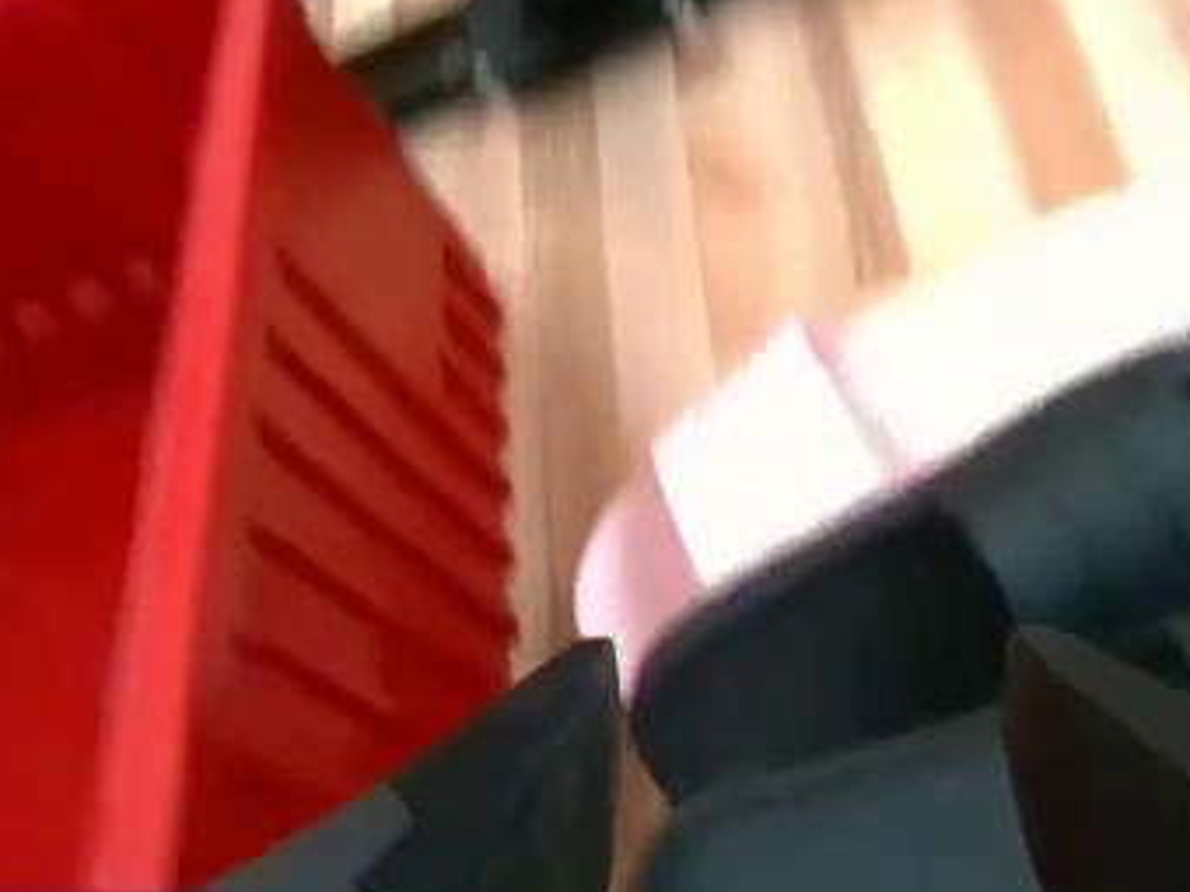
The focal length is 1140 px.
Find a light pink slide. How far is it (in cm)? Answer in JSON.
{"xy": [855, 428], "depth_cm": 35.3}
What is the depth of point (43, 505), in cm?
56.2
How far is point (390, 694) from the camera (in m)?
0.323
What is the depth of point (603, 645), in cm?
10.7
